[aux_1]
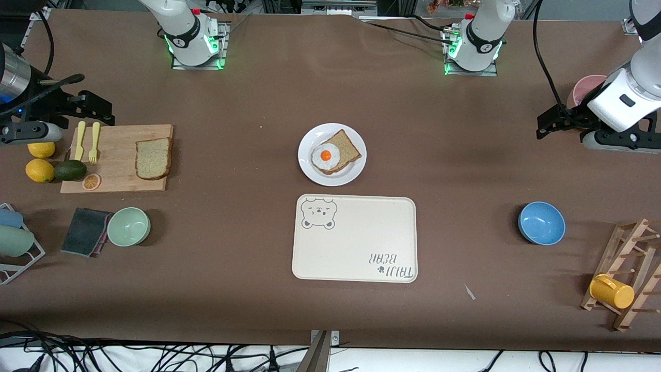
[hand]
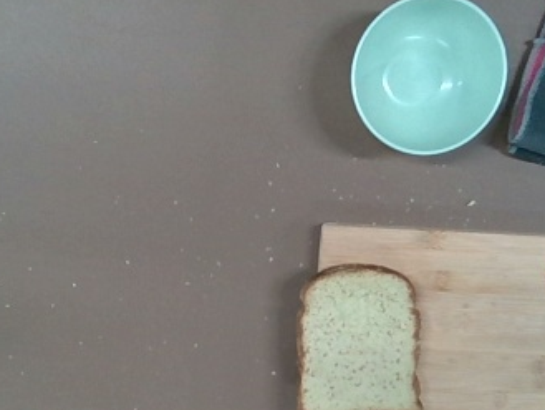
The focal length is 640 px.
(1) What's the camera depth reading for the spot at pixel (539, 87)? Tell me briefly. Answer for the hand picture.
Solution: Looks like 21.5 inches.
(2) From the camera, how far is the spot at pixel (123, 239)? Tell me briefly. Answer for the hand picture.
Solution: 22.8 inches from the camera.
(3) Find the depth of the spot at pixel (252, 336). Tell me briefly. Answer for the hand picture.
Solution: I'd estimate 23.4 inches.
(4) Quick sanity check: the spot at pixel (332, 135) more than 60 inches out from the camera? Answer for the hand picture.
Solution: No
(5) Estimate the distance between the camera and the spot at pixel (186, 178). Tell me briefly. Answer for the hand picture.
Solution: Maybe 22.5 inches.
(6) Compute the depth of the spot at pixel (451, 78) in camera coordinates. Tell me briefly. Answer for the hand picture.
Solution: Its depth is about 21.4 inches.
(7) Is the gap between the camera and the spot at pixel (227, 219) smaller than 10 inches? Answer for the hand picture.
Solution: No
